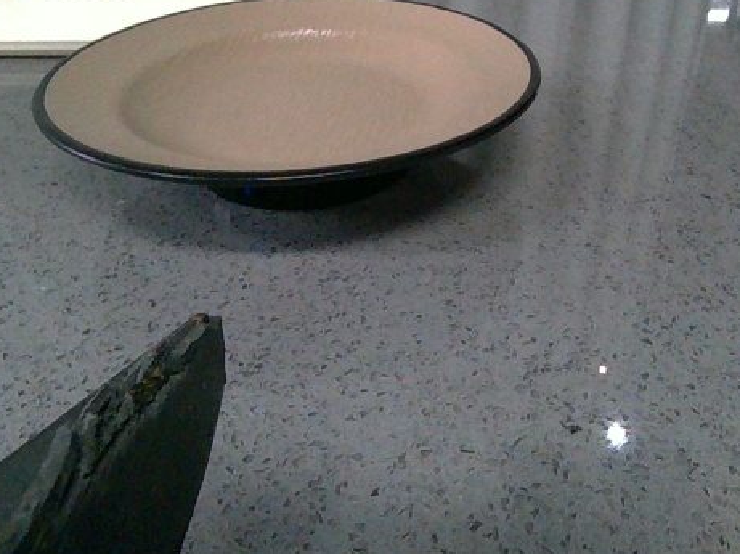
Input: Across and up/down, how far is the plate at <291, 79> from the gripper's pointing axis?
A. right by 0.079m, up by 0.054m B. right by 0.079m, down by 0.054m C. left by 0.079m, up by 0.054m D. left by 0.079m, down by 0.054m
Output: D. left by 0.079m, down by 0.054m
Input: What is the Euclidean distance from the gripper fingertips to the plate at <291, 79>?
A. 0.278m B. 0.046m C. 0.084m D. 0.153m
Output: A. 0.278m
